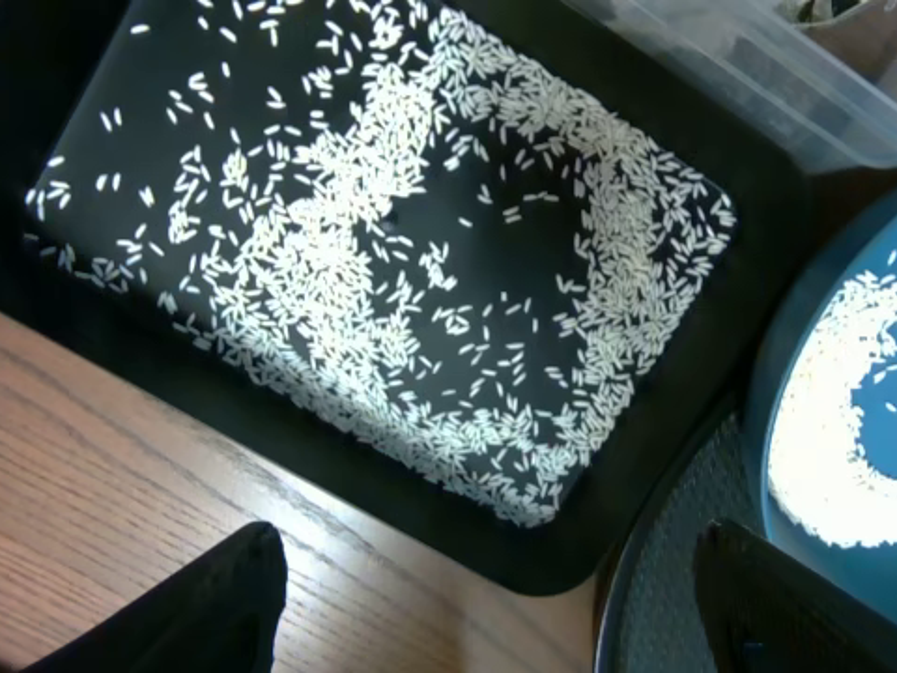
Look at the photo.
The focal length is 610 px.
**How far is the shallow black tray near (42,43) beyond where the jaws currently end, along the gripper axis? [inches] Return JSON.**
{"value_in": 6.5}

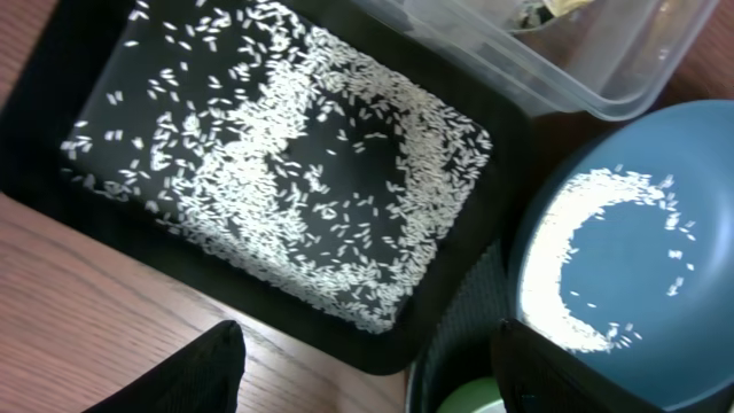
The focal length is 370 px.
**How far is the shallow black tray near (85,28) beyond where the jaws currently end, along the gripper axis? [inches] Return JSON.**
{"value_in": 6.6}

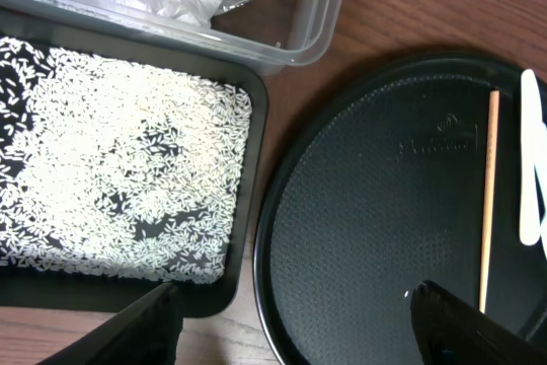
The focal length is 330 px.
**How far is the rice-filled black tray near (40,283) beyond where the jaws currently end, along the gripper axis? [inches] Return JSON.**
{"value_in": 4.5}

